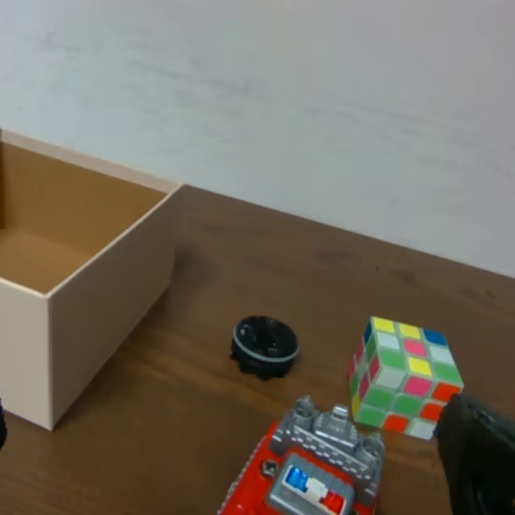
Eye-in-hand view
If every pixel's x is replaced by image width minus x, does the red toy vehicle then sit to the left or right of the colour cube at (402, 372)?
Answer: right
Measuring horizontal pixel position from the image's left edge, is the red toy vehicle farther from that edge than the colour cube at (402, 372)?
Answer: no
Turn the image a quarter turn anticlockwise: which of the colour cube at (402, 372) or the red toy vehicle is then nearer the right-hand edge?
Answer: the red toy vehicle
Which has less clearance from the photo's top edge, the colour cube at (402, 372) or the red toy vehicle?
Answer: the colour cube
